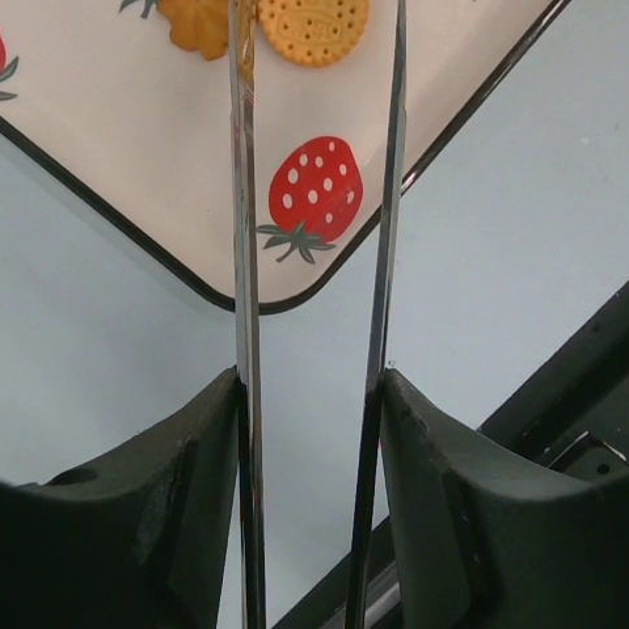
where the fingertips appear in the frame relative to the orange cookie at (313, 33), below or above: below
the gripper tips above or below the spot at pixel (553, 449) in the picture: above
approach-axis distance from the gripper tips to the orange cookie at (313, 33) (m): 0.156
